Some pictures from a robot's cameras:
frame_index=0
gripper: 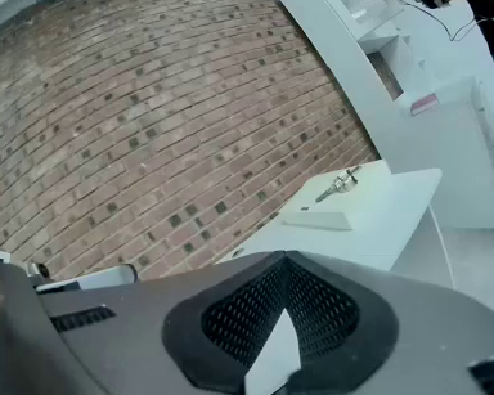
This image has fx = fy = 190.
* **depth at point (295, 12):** 82.9 cm.
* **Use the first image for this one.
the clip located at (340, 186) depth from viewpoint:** 49.5 cm.
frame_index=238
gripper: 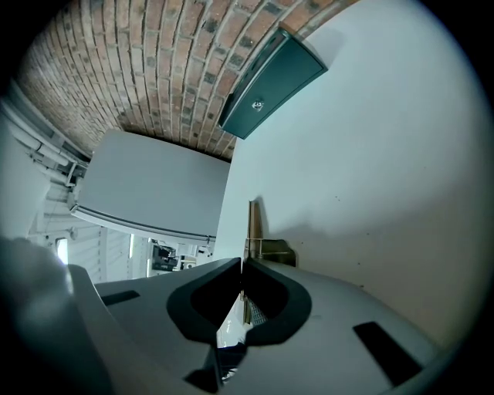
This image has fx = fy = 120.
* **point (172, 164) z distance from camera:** 58.3 cm.
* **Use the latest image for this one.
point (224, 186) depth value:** 72.3 cm.
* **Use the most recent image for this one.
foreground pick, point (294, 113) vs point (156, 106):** Point (294, 113).
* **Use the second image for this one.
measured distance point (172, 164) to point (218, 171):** 27.4 cm.
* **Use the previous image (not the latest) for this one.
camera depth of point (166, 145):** 78.3 cm.
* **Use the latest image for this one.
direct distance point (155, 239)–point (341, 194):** 71.5 cm.
